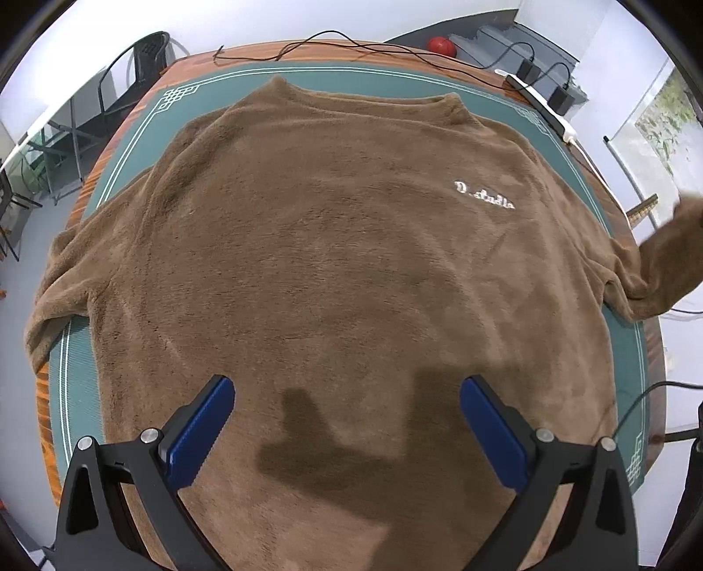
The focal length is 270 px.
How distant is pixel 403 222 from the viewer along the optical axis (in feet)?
0.673

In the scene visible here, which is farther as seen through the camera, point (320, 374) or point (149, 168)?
point (149, 168)

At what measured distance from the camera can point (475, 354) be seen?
0.176 metres

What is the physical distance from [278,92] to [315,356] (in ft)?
0.939

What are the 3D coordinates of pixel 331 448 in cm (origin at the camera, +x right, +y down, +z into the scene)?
(-0.9, 9.1, 14.9)

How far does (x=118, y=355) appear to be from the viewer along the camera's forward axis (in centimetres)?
14.6

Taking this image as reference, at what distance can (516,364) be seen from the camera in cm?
17.6

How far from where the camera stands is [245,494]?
0.132 m

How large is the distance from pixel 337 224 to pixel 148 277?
154mm

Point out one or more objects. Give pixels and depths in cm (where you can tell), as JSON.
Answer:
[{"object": "green mat", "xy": [211, 85], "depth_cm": 29.4}, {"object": "brown fleece sweater", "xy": [333, 263], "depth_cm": 18.8}, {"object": "white script logo", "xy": [483, 194], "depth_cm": 22.7}, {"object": "wooden table", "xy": [194, 61]}]

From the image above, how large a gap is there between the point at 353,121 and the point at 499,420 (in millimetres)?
287

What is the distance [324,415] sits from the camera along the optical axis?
0.510 feet

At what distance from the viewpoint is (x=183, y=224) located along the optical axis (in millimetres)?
186

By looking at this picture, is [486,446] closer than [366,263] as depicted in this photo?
Yes

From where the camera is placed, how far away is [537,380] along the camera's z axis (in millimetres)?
173

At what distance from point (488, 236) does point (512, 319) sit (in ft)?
0.246

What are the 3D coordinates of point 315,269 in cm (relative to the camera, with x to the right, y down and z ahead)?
(-2.1, -2.1, 18.5)

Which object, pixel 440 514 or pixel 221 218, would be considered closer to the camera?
pixel 440 514
